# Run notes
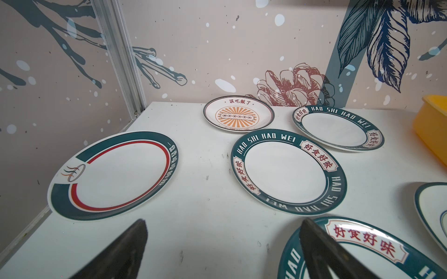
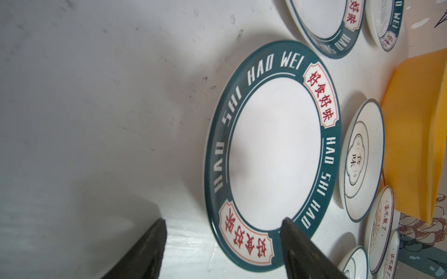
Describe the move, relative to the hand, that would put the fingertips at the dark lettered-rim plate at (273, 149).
4.8 cm to the right, 1.2 cm up, 6.3 cm forward
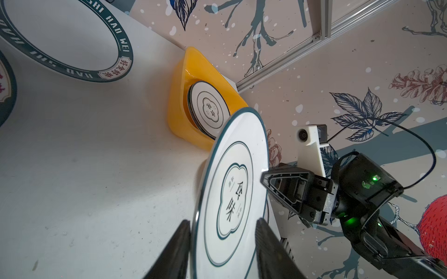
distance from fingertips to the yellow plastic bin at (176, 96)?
approx. 28.3 cm
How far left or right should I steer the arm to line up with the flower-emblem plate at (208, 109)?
3.9 cm to the left
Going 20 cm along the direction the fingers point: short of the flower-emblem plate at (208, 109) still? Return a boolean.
true
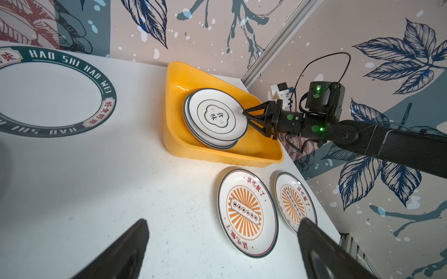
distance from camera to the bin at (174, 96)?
approx. 42.4 cm
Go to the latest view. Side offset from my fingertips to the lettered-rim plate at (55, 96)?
28.1 cm to the left
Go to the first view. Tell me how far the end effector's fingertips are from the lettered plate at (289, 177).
approx. 19.9 cm
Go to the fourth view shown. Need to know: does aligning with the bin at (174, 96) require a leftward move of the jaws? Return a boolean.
true
